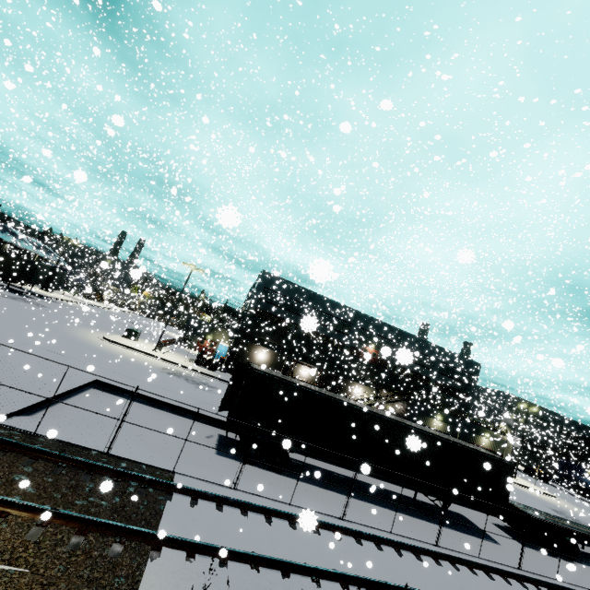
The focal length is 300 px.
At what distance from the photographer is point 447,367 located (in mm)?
49906

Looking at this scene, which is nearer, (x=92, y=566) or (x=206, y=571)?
(x=92, y=566)

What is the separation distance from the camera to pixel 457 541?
1354 centimetres

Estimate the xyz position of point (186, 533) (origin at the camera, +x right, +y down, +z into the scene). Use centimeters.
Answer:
(-251, 553, 684)

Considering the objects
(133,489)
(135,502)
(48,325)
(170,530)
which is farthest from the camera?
(48,325)

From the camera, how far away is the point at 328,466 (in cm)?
1706

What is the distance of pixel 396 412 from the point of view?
40.9 meters

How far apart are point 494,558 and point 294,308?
112 ft

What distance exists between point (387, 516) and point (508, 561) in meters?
5.96

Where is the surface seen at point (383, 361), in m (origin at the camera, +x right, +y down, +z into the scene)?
(13.09, 9.83, 43.41)

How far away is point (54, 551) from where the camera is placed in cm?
530

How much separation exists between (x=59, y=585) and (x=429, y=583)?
9.36 m

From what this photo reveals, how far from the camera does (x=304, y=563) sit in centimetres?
703

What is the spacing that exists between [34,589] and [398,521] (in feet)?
44.4

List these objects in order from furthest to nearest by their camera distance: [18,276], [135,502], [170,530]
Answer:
[18,276] → [135,502] → [170,530]

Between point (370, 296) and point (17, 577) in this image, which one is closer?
point (17, 577)

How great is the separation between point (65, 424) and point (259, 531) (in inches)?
304

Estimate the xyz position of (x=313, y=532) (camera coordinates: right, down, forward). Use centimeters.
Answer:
(57, 714, 887)

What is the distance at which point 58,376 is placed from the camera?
13.6 metres

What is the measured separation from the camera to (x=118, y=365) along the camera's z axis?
68.5 ft

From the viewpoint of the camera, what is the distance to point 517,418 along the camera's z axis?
66.9 meters

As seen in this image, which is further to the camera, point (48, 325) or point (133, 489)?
point (48, 325)

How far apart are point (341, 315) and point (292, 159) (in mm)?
36911
